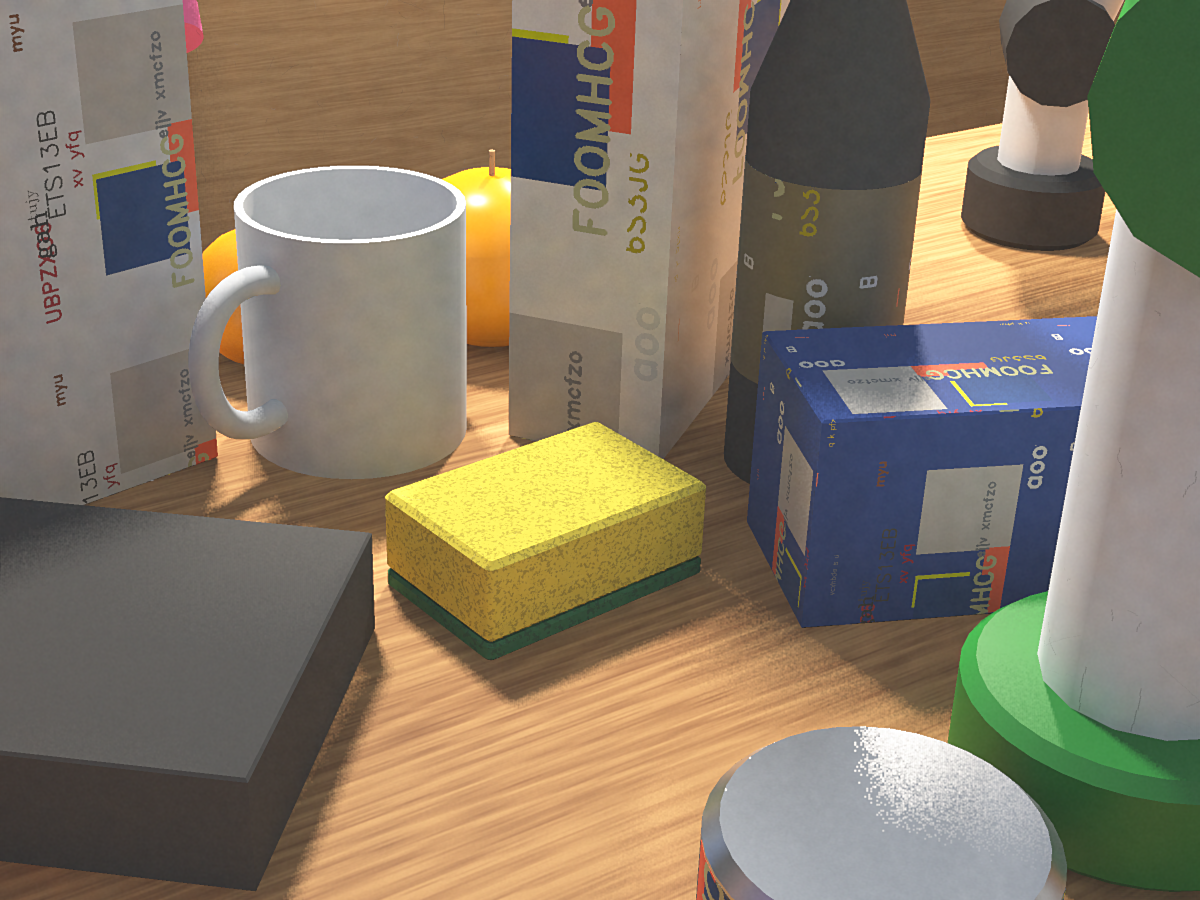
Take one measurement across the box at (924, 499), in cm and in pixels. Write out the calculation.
Real size ≈ 9.7 cm
Endpoints: (917, 324), (930, 617)
Size in pixels = sqrt((930 - 917)^2 + (617 - 324)^2) = 293 px
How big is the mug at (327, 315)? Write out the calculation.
Real size ≈ 11.8 cm
Endpoints: (327, 167), (327, 477)
Size in pixels = 477 - 167 = 310 px
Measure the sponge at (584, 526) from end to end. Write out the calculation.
Real size ≈ 10.3 cm
Endpoints: (397, 590), (705, 485)
Size in pixels = sqrt((705 - 397)^2 + (590 - 485)^2) = 325 px
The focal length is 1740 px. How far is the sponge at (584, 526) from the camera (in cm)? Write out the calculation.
Distance = focal length * real size / size in pixels = 1740 * 10.3 / 325 = 55.1 cm
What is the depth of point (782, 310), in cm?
59.1
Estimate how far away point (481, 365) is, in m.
0.710
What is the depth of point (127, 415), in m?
0.597
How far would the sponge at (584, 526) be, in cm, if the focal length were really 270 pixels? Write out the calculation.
Distance = focal length * real size / size in pixels = 270 * 10.3 / 325 = 8.6 cm
